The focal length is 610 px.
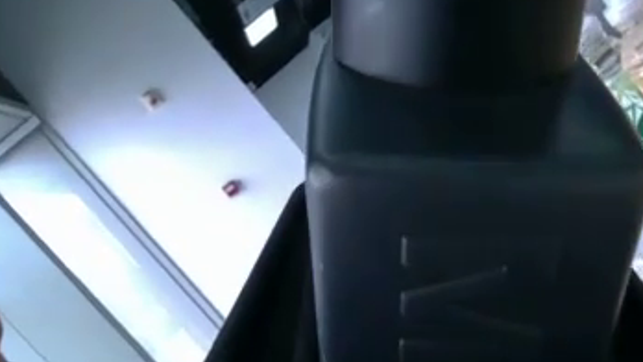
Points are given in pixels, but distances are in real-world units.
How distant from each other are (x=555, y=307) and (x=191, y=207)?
3.835 meters

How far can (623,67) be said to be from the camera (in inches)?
22.03

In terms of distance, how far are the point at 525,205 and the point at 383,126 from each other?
0.054 ft

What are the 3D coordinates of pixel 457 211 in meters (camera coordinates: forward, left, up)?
(0.059, -0.014, -0.003)

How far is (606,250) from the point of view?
5.9cm

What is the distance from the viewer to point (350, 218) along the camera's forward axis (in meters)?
0.061

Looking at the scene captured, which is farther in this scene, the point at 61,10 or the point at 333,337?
the point at 61,10

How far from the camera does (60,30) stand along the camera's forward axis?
3.715 metres

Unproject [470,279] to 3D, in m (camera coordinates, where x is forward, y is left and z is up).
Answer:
(0.063, -0.016, -0.011)

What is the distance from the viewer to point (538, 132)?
6.0cm

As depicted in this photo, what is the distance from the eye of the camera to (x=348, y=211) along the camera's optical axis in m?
0.060

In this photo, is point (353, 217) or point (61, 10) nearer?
point (353, 217)

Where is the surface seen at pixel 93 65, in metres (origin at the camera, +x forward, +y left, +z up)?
(3.734, 1.329, 0.674)

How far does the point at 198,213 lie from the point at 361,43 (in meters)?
3.815

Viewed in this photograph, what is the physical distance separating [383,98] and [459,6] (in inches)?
0.49

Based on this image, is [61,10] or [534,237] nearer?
[534,237]

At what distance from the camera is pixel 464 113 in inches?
2.51

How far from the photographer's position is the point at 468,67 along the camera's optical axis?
0.214 feet

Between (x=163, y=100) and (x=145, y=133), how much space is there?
231 millimetres

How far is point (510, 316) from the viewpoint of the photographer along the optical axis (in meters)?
0.065
